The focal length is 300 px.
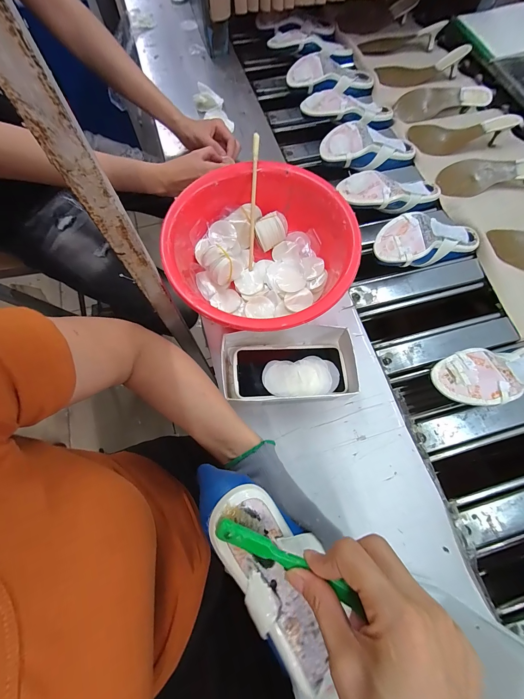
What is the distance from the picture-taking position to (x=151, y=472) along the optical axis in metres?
0.395

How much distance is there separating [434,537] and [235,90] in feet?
3.286

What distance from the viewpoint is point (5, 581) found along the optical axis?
0.158 m

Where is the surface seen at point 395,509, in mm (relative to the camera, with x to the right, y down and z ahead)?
(180, 216, 404)

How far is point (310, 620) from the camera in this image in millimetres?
226

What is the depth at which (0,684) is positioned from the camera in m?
0.149

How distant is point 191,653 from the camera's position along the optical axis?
46.0 centimetres

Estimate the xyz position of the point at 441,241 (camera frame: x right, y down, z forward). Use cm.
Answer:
(33.6, -20.3, 56.0)

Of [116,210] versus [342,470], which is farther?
[342,470]

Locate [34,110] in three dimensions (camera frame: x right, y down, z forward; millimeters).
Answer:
(-154, -161, 202)

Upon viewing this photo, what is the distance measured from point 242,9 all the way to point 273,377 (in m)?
0.892

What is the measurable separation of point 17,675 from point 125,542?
0.077 metres

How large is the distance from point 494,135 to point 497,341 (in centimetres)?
53.2

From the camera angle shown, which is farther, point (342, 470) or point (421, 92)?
point (421, 92)

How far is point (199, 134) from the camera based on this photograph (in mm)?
575

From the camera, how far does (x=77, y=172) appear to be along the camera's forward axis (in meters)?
0.246

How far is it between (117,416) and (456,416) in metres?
1.182

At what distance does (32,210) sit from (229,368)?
50.8cm

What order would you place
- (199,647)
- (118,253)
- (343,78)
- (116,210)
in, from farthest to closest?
(343,78)
(199,647)
(118,253)
(116,210)

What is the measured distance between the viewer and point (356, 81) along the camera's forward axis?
76.7 cm

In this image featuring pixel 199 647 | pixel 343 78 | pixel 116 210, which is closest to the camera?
pixel 116 210

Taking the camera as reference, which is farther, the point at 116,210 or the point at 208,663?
the point at 208,663

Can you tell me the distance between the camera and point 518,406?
493 mm
